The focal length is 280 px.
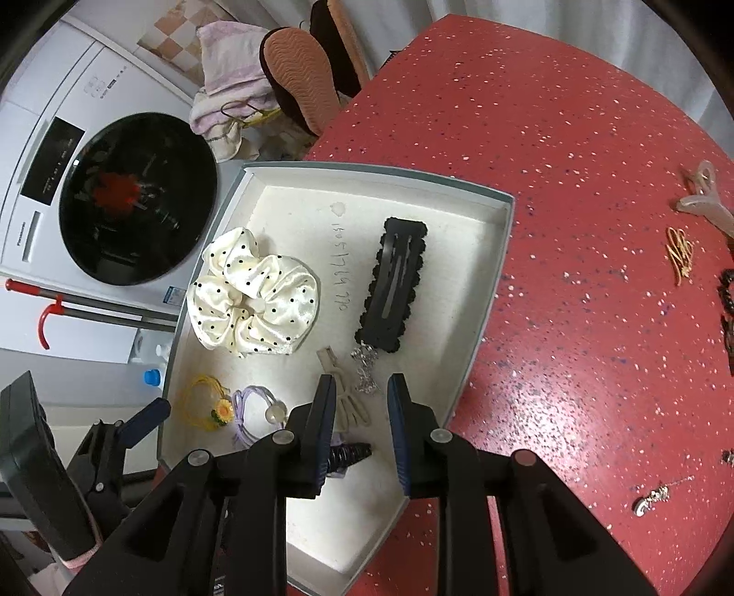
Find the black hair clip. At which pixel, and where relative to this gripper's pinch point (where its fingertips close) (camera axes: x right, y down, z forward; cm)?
[395,284], offset (2.0, -5.3, 3.9)

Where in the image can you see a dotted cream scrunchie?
(253,298)

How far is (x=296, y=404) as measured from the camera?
0.18 meters

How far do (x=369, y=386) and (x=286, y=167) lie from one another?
167 millimetres

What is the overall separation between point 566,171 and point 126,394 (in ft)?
3.63

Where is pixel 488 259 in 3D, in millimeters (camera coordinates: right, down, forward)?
(78, -32, 157)

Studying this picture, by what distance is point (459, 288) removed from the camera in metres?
0.16

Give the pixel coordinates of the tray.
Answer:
(486,294)

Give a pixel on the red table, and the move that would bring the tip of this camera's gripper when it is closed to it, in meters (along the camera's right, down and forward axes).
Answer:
[574,229], offset (0.139, -0.091, 0.011)

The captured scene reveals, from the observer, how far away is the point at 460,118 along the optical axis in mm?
181

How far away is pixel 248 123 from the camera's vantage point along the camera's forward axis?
0.44 m

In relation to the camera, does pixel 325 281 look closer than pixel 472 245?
No

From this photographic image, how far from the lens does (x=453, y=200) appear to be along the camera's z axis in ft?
0.51

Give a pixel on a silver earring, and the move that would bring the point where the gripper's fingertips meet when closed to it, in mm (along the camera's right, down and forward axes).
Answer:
[365, 372], offset (3, 0, 43)

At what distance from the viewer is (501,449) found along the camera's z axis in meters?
0.14

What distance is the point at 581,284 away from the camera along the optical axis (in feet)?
0.44

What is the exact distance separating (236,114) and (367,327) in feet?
1.69

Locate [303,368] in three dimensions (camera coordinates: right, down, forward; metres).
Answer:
(-0.038, 0.037, 0.187)

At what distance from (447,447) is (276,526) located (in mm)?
45

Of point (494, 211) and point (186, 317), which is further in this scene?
point (186, 317)

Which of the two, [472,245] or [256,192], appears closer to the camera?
[472,245]

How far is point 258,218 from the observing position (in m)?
0.23
